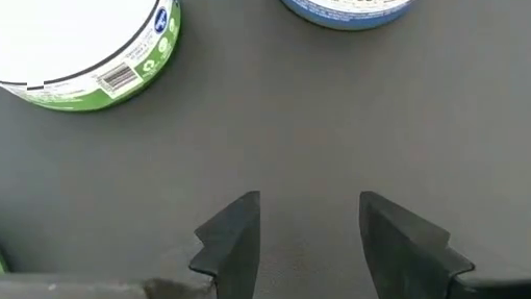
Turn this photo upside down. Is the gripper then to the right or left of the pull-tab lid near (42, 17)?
left

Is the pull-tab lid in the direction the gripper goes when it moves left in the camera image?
yes

